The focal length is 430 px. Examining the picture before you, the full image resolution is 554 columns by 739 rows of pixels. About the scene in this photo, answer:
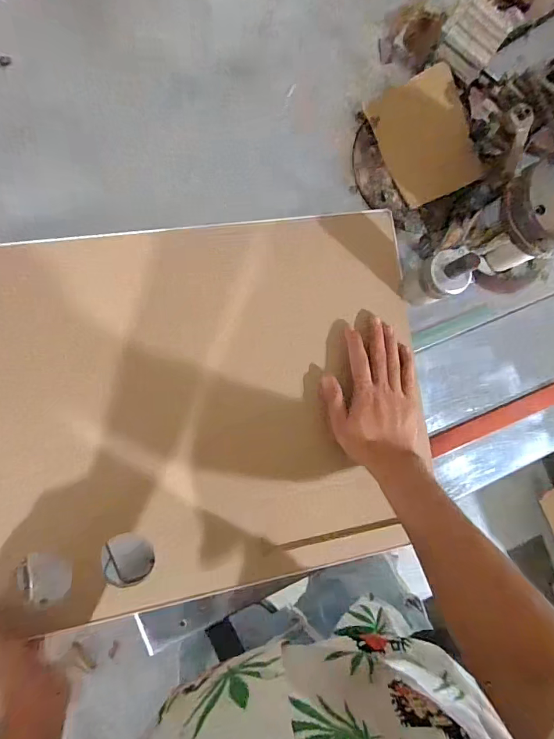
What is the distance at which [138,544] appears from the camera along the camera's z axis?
539mm

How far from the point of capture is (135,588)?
0.535 m

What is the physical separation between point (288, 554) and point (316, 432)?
160mm

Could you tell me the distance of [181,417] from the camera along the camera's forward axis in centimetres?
55.4

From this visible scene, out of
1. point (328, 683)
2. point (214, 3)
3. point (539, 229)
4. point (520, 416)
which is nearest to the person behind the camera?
point (328, 683)

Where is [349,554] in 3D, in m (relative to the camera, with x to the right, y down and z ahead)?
(0.090, 0.231, 0.541)

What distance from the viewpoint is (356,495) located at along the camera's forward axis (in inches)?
21.25

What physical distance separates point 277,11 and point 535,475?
1.574 meters

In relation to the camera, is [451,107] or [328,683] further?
[451,107]

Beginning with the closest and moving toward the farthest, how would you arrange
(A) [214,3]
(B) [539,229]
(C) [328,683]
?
(C) [328,683] < (B) [539,229] < (A) [214,3]

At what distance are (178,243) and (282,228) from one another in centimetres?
13.8

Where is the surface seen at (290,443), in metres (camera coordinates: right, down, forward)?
(0.019, 0.097, 0.568)

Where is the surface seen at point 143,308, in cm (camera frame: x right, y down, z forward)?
(-16.9, -7.8, 55.2)

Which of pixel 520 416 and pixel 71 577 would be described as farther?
pixel 520 416

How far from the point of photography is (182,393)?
0.557 meters

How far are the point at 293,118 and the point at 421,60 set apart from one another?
8.10 inches

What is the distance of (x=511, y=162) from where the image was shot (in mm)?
566

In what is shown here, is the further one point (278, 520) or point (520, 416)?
point (520, 416)

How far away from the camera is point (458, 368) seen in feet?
2.069

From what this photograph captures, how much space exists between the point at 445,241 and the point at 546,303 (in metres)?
0.196

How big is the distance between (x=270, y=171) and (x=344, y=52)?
210mm

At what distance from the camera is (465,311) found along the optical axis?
61.7 cm

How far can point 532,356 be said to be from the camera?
65.4 centimetres
